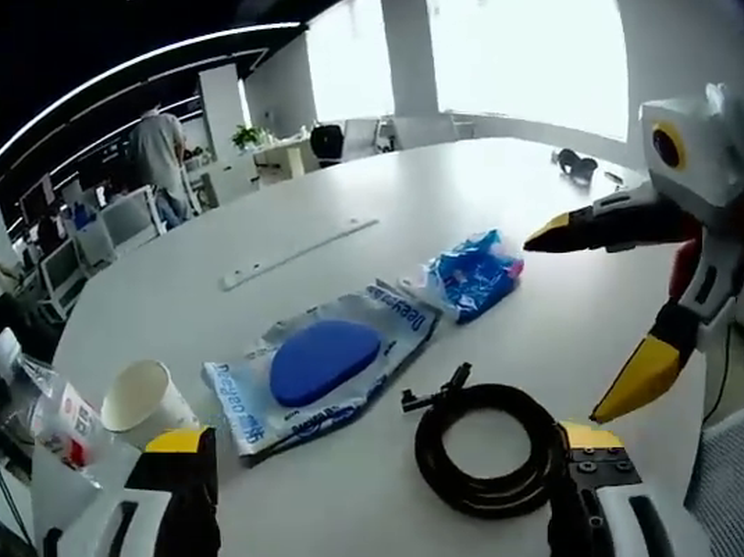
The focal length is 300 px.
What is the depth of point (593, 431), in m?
0.08
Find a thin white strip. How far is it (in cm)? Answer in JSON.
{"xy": [298, 252], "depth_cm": 46.3}
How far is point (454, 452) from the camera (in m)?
0.19
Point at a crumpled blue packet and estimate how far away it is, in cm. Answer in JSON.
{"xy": [474, 272], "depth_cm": 33.1}
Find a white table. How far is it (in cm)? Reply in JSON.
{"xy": [360, 547], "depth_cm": 13.9}
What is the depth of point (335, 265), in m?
0.41
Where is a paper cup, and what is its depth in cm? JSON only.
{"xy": [145, 402], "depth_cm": 17.8}
